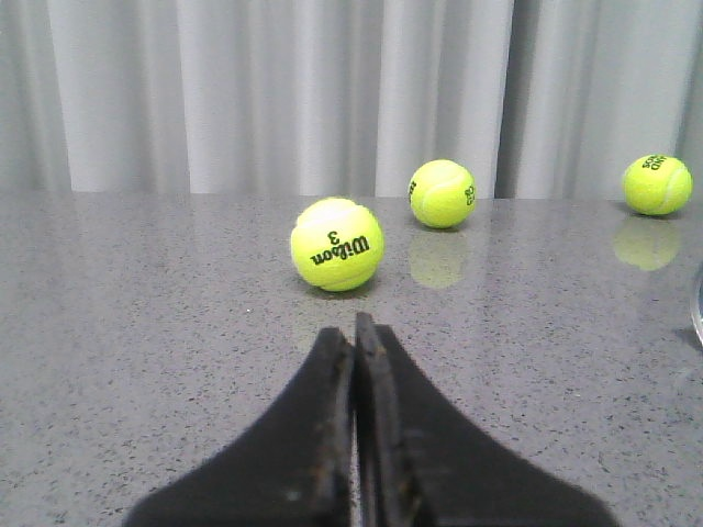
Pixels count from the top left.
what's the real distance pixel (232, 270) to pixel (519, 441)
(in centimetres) 26.3cm.
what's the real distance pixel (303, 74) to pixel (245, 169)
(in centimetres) 14.3cm.
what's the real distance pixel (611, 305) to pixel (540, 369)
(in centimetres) 11.3cm.
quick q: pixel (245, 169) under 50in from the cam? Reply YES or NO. YES.
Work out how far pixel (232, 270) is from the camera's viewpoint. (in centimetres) 43.4cm.
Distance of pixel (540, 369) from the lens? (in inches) 11.9in.
